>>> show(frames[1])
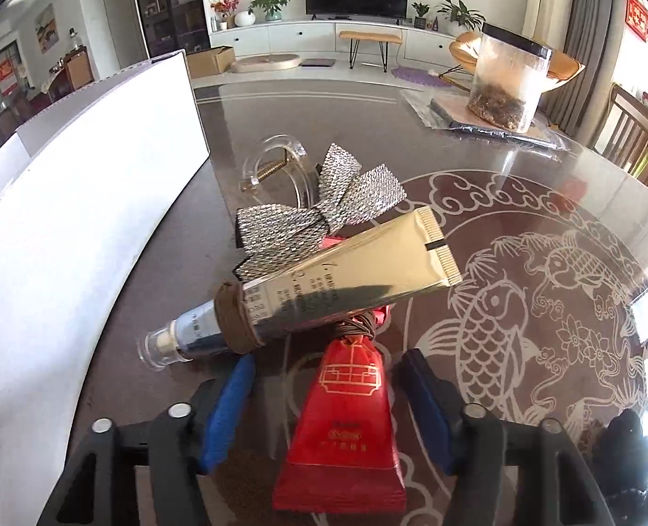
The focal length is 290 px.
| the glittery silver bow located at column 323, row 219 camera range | 0.114 m. |
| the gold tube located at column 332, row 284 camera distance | 0.092 m. |
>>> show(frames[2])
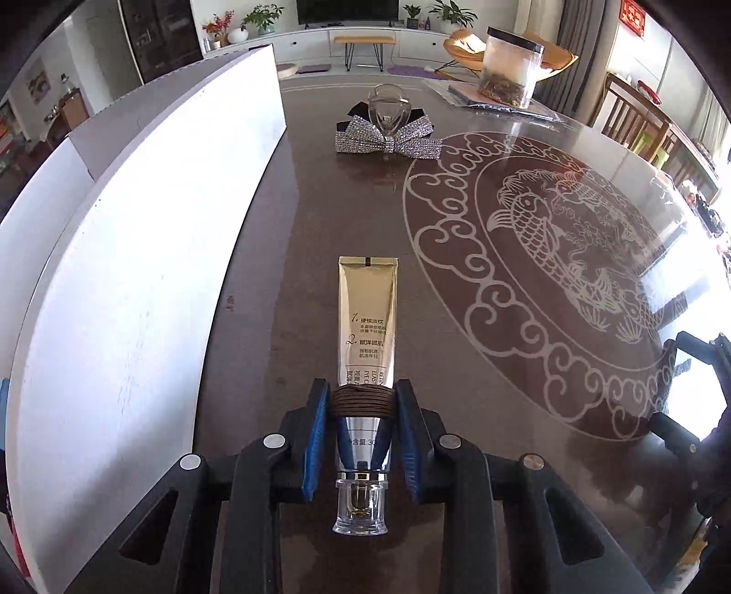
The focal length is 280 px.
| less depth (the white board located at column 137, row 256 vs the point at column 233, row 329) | The white board located at column 137, row 256. |
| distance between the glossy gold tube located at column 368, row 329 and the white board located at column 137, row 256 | 0.098 m. |
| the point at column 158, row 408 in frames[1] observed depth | 0.107 m. |
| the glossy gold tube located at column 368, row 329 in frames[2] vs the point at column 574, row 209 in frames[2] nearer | The glossy gold tube located at column 368, row 329 in frames[2]. |
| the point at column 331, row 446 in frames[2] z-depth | 0.117 m. |
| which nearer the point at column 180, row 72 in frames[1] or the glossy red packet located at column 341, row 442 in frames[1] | The glossy red packet located at column 341, row 442 in frames[1]. |
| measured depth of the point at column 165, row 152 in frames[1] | 0.166 m. |
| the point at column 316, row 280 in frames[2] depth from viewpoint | 0.157 m. |
